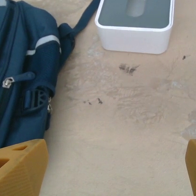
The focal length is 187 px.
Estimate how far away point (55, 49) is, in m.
0.296
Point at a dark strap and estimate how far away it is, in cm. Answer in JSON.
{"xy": [85, 16], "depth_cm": 39.4}
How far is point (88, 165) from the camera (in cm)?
25.7
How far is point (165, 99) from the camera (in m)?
0.290
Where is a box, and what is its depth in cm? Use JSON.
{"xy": [135, 11], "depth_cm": 30.7}
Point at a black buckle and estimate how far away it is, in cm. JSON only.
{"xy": [36, 99], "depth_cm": 25.0}
